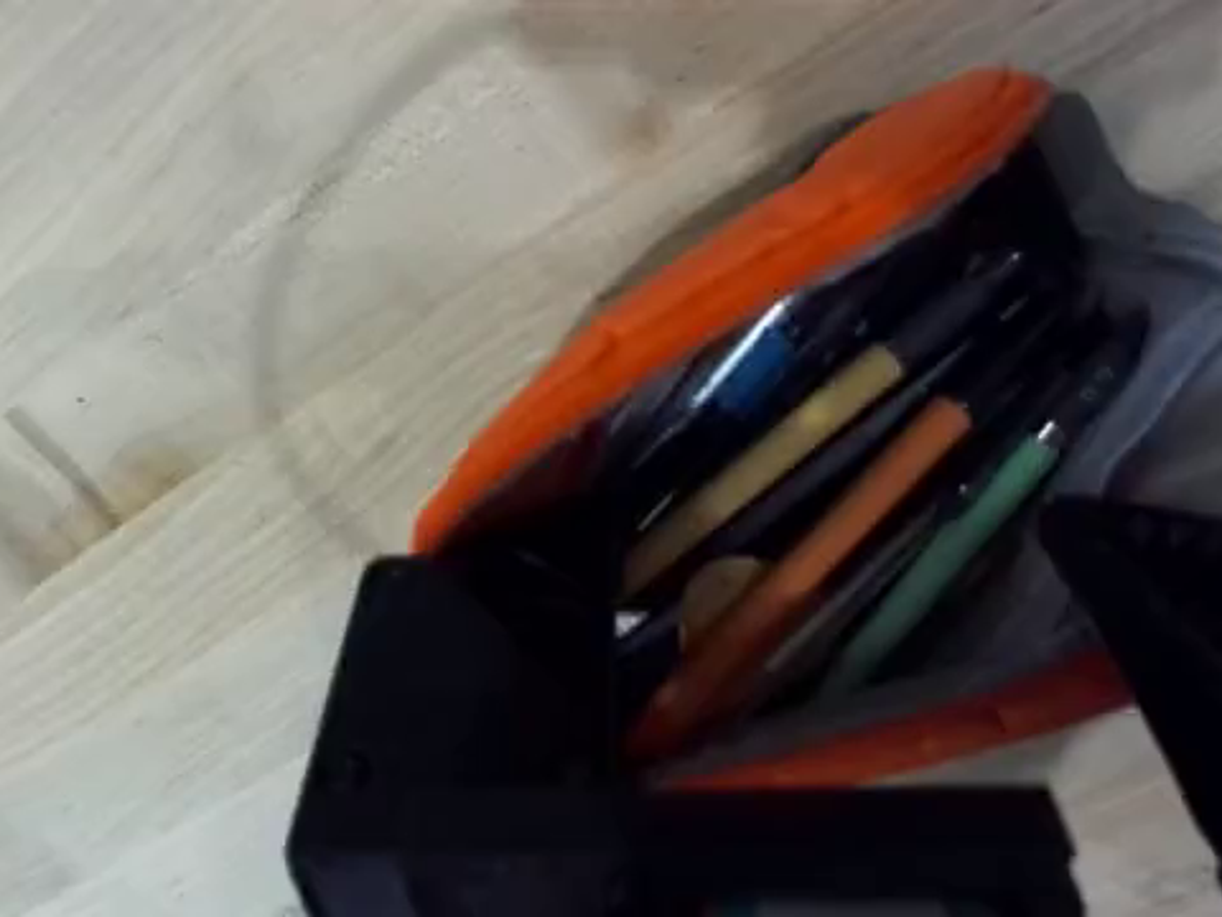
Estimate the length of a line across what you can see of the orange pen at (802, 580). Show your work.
True span ≈ 14.0 cm
Edge pixels: (639, 758), (1055, 306)
Apparent span = √((1055 − 639)² + (758 − 306)²) = 614 px
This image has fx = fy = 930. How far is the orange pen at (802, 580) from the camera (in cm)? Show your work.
Depth = focal length × true span / apparent span = 930 × 14.0 / 614 = 21.2 cm
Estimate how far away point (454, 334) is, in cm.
25.5
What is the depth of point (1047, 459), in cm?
20.8
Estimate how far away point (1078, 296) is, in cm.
20.6
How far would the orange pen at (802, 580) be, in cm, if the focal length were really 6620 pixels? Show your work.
Depth = focal length × true span / apparent span = 6620 × 14.0 / 614 = 150.9 cm
